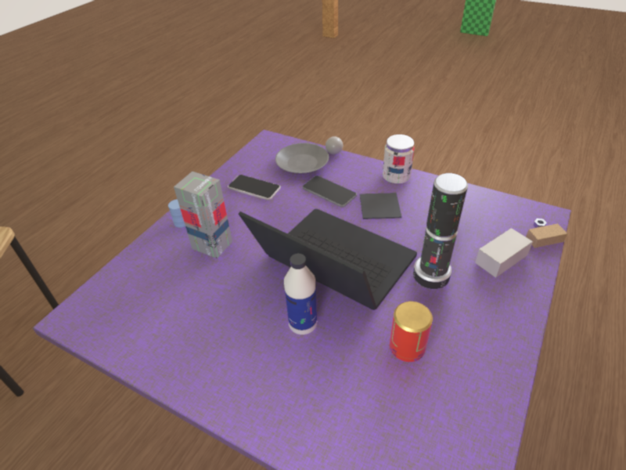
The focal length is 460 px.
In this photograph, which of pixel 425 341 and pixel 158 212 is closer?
pixel 425 341

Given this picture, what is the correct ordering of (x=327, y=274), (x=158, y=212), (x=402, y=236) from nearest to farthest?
(x=327, y=274) < (x=402, y=236) < (x=158, y=212)

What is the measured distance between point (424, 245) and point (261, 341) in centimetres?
41.1

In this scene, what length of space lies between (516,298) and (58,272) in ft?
6.478

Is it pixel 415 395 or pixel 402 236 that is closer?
pixel 415 395

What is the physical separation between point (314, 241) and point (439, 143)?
1908 millimetres

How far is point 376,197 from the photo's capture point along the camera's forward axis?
4.355 feet

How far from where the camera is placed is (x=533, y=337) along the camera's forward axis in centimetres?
97.4

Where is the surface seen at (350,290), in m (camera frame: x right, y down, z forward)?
(0.081, 0.120, 1.010)

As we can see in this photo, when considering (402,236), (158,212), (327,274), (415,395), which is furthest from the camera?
(158,212)

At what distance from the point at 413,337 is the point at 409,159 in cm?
61.1

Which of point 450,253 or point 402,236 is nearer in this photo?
point 450,253

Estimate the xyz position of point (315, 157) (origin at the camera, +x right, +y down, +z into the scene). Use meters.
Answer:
(0.009, -0.250, 1.487)

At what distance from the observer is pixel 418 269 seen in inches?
42.47

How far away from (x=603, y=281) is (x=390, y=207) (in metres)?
1.286

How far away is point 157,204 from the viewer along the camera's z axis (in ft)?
8.186

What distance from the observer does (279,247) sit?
1.047 meters

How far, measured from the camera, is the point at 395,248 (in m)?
1.163

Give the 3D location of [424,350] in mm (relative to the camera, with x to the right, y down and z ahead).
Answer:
(224, 232, 931)

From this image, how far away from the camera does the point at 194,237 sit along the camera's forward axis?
116.3 centimetres

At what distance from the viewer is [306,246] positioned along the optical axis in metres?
0.926

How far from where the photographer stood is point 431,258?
1.022 meters

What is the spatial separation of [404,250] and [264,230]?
1.215 ft
